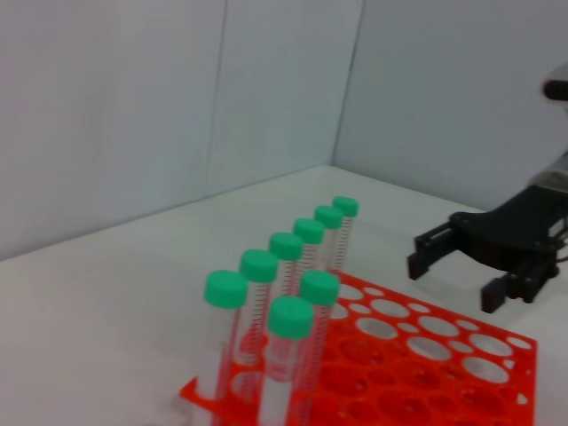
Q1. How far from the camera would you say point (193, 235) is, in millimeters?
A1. 602 millimeters.

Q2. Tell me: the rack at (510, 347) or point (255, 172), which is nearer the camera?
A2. I'd say the rack at (510, 347).

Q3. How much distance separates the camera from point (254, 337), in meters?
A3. Point (254, 337) sits about 0.308 meters away.

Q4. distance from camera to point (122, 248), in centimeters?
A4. It's about 54.2 centimeters away.

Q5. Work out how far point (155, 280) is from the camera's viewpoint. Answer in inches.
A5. I'd estimate 19.5 inches.

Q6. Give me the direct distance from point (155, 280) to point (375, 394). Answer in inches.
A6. About 10.1 inches, straight-line.

